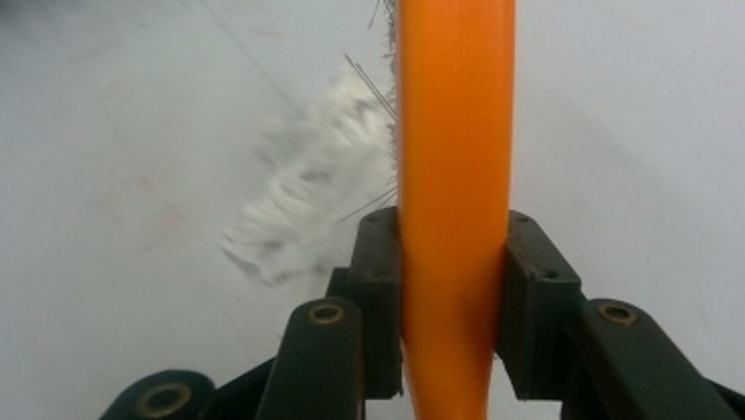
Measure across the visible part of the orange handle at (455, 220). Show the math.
True size ≈ 2.1 cm
Opposite edges: (400, 220), (505, 220)
Apparent size = 505 - 400 = 105 px
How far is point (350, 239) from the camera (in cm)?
21.9
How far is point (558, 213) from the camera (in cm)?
22.8
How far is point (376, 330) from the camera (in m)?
0.078
